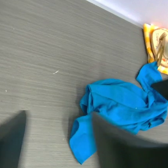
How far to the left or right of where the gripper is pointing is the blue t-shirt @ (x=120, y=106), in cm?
20.6 cm right.
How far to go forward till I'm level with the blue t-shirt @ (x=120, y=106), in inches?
8.9 in.
